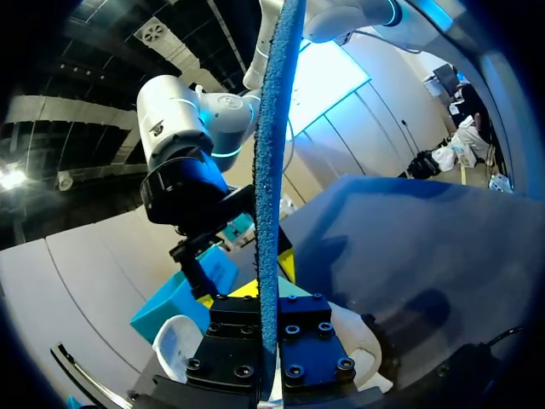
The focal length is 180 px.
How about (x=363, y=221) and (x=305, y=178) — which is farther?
(x=305, y=178)

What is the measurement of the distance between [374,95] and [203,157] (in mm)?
2354

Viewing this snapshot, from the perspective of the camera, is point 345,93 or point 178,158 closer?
point 178,158

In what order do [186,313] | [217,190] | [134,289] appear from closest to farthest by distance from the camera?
[217,190] → [186,313] → [134,289]

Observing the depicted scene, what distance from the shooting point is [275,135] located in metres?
0.05

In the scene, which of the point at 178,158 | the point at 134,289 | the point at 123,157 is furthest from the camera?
the point at 123,157

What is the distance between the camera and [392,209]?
33.9 cm

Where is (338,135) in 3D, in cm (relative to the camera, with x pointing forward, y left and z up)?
(185.9, -77.9, 85.2)

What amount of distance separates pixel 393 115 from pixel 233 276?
238.2 centimetres

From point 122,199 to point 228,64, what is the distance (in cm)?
490.6

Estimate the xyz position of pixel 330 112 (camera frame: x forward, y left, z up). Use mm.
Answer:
(1793, -691, 1108)

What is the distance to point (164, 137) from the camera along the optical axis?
17.0 cm

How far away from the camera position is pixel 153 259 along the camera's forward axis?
6.364ft

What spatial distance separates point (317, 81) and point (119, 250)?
2.73 metres

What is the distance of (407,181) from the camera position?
14.76 inches

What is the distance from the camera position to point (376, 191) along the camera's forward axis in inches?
18.73

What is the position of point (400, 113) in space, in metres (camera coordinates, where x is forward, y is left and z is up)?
(1.575, -1.612, 1.182)

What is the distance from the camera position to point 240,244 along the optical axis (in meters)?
1.94

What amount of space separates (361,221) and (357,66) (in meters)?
1.39

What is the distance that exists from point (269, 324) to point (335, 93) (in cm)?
166.6

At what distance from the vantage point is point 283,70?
0.133 feet

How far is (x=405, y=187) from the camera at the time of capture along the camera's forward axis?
1.190 feet
